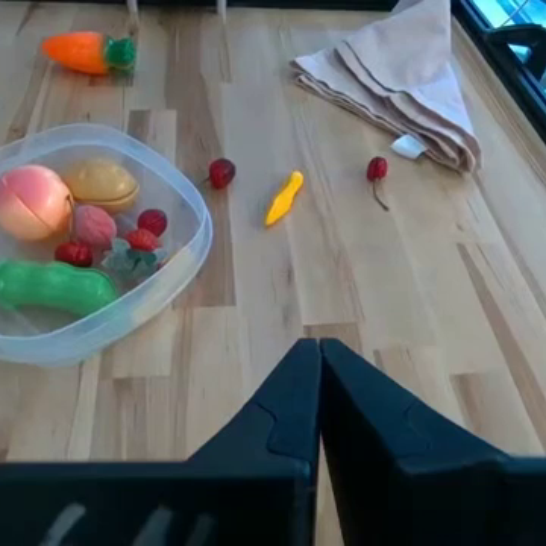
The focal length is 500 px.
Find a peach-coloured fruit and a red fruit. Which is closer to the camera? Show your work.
Peach-coloured fruit: at (31, 197), depth: about 31.7 cm
Red fruit: at (222, 173), depth: about 39.8 cm
Compare the depths: 31.7 < 39.8
Closer to the camera: peach-coloured fruit
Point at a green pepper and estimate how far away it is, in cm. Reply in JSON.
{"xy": [53, 285], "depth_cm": 29.6}
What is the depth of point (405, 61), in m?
0.524
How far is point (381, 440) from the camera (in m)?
0.064
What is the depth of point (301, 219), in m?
0.391
